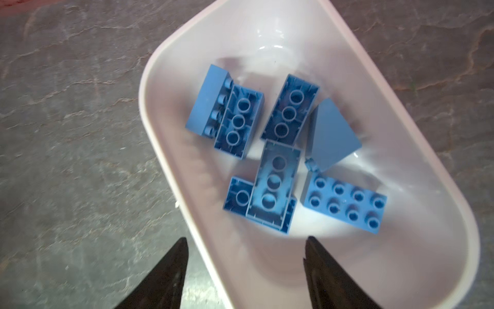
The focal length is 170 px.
Q: in the end effector's frame, how should the end effector translate to align with the white container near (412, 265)? Answer: To face the white container head-on, the hand should translate 11.7 cm right and 3.2 cm down.
For alignment with the blue brick near (299, 91), is a left correction of the hand required? Return a boolean. Answer: false
Which vertical adjustment, up or down in the camera picture, aims the jaws straight at the blue brick near (299, 91)? Answer: In the wrist camera frame, the gripper points at the blue brick near (299, 91) by going up.
If we only count the gripper's forward direction, how far is the blue brick near (299, 91) from the fingertips? Answer: Ignoring sideways offset, the blue brick near (299, 91) is ahead of the fingertips along the tool axis by 10.2 cm.
how much further does the gripper need to advance to be level with the white container Answer: The along-axis distance from the fingertips to the white container works out to 0.9 cm.
